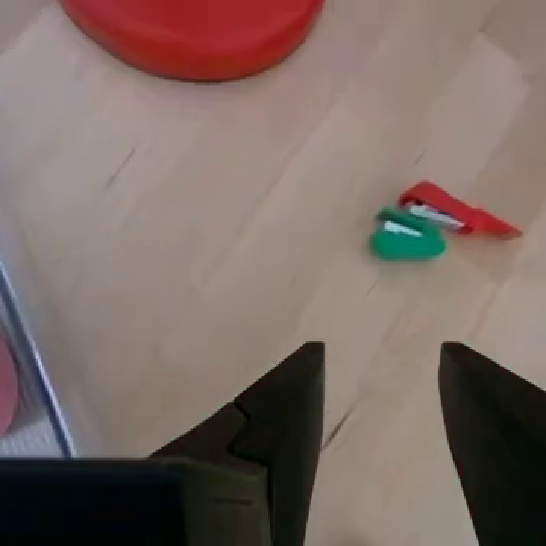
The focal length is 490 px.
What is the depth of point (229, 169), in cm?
26.1
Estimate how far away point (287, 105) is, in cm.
27.2
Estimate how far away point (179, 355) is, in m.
0.245
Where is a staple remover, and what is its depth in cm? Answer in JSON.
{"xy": [429, 229], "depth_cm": 27.4}
